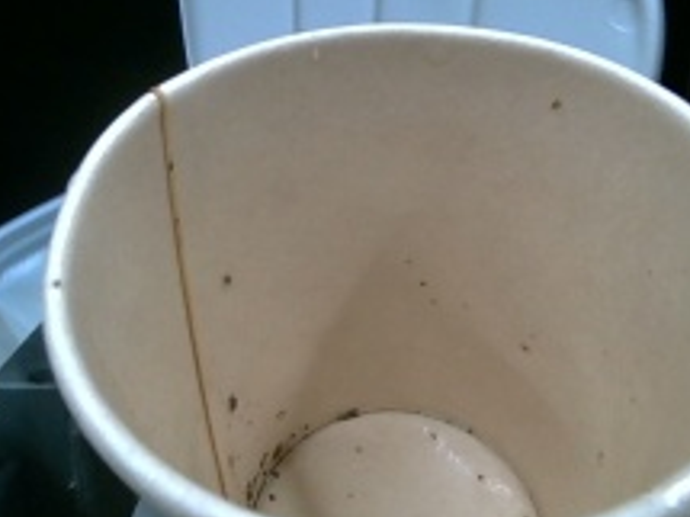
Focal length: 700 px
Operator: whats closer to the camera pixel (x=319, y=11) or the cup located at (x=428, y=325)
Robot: cup located at (x=428, y=325)
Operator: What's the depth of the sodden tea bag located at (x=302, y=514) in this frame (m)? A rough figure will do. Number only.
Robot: Sodden tea bag not visible
